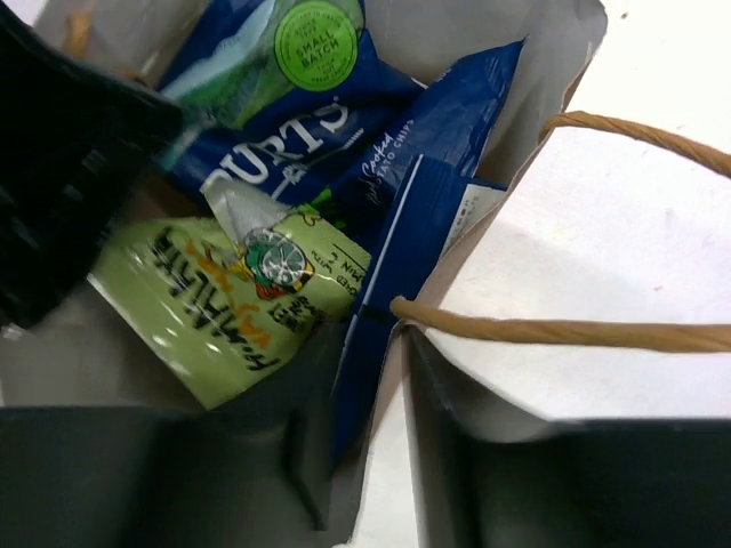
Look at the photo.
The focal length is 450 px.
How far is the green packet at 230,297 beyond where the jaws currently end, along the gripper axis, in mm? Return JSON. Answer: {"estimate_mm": 17}
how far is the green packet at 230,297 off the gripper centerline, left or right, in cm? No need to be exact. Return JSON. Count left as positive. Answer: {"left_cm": 5}
